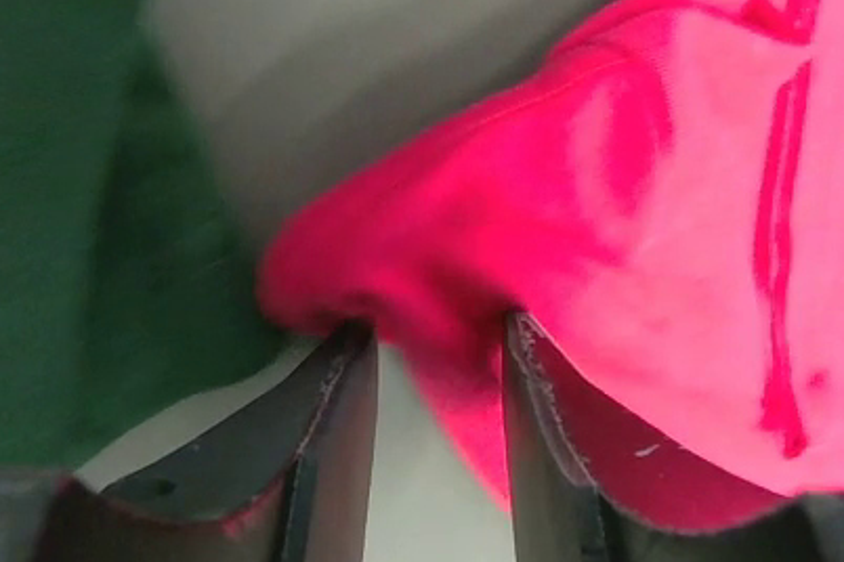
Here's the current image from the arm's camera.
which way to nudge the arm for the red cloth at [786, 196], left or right Right.
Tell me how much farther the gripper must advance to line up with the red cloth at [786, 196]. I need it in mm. 59 millimetres.
